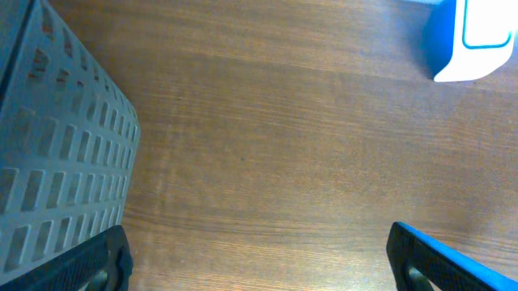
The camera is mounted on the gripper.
What forward distance along the gripper's axis separates the fingertips from the grey perforated plastic bin near (70, 128)? Use a full sentence. Answer: To be level with the grey perforated plastic bin near (70, 128), the gripper must still advance 4.9 in.
Which side would I find the grey perforated plastic bin near (70, 128) on relative to my fingers, left or right? Use a full sentence. Answer: In this image, the grey perforated plastic bin near (70, 128) sits on the gripper's left.
